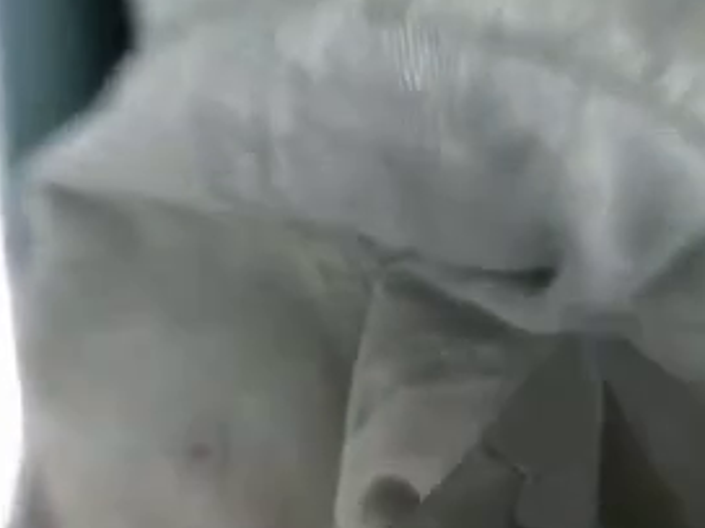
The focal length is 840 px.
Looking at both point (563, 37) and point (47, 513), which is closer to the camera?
point (563, 37)

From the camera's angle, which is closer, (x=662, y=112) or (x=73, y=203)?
(x=662, y=112)

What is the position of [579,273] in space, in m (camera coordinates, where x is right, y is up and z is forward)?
(0.030, -0.001, 0.107)

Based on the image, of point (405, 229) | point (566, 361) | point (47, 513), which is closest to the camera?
point (566, 361)

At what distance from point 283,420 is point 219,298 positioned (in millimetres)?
20

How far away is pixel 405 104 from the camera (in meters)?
0.108

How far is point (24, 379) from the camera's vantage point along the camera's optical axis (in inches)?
5.25

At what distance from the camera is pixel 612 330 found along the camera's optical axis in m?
0.107

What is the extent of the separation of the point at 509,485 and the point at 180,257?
7.3 cm

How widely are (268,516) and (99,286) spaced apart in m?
0.042

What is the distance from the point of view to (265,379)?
12.9 centimetres

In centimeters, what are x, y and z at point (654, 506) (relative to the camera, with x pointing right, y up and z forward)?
(2.7, -2.2, 7.2)

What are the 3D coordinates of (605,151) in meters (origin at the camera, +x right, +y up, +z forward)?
(0.032, 0.014, 0.102)

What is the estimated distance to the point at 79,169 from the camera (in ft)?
0.408

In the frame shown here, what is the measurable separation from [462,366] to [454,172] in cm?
2.6

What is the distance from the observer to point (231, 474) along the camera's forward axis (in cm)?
13.2

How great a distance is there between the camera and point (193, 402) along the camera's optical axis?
0.131 m

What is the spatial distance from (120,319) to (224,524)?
0.034 m

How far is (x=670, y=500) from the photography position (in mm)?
67

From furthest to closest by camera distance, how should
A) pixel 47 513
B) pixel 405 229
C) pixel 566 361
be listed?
1. pixel 47 513
2. pixel 405 229
3. pixel 566 361

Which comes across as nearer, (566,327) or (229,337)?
(566,327)

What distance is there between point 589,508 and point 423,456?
0.048 meters

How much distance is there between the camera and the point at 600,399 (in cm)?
8.3
